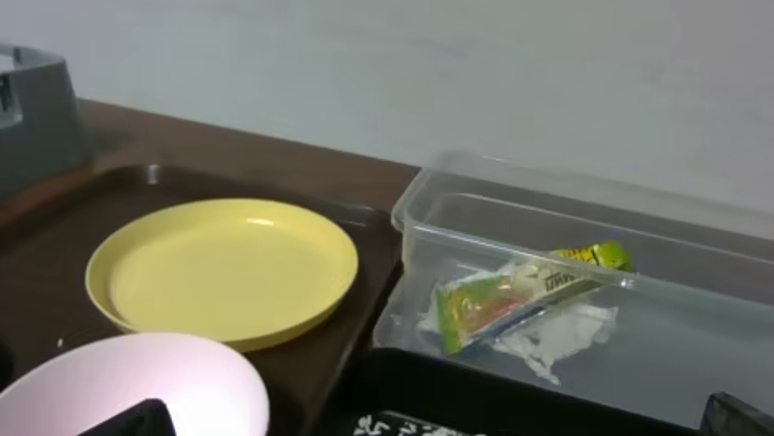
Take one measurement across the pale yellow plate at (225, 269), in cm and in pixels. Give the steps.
Physical size ≈ 18.2 cm
Opposite edges: (99, 248), (345, 291)
Size in the image = √((345 − 99)² + (291 − 248)²) = 250 px
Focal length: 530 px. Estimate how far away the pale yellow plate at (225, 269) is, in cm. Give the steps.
Distance from the camera = focal length × physical size / size in the image = 530 × 18.2 / 250 = 38.6 cm
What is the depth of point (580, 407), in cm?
28.1
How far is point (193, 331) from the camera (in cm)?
33.9
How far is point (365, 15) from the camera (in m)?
0.559
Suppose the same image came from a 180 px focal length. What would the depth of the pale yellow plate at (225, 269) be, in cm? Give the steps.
Distance from the camera = focal length × physical size / size in the image = 180 × 18.2 / 250 = 13.1 cm
